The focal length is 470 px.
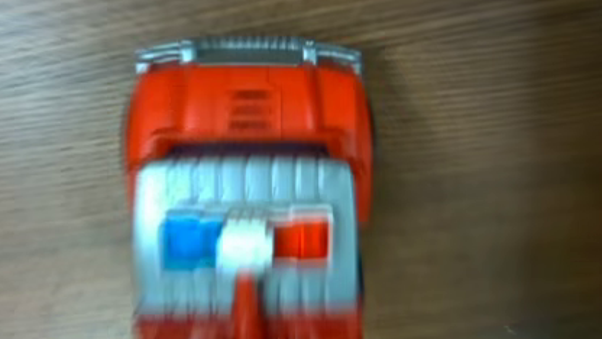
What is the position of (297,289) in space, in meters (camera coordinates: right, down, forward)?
(-0.001, 0.024, 0.091)

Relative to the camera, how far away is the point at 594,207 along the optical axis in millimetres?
164

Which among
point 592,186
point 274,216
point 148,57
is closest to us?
point 274,216

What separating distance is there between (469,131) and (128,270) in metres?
0.123

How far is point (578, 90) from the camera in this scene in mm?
153

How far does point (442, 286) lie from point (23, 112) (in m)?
0.150

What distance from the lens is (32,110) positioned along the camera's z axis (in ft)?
0.467

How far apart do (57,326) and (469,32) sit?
6.65 inches

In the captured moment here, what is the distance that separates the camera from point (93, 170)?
5.83 inches

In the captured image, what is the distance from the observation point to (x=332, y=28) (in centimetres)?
14.3

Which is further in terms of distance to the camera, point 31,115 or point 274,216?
point 31,115

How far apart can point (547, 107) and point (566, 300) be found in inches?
2.90

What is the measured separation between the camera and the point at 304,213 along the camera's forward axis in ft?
0.302

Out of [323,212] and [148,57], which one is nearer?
[323,212]

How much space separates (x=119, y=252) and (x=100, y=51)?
6.5 centimetres

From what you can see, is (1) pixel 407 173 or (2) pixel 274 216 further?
(1) pixel 407 173

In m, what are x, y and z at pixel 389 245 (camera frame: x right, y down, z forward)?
(0.031, 0.026, 0.162)

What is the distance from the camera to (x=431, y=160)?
0.155 meters

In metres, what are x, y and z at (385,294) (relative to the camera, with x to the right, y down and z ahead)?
(0.030, 0.045, 0.167)

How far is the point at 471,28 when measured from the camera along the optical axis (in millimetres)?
146

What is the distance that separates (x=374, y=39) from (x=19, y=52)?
0.344 ft

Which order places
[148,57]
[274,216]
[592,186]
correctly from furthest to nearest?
[592,186] → [148,57] → [274,216]

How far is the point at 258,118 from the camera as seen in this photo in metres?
0.101
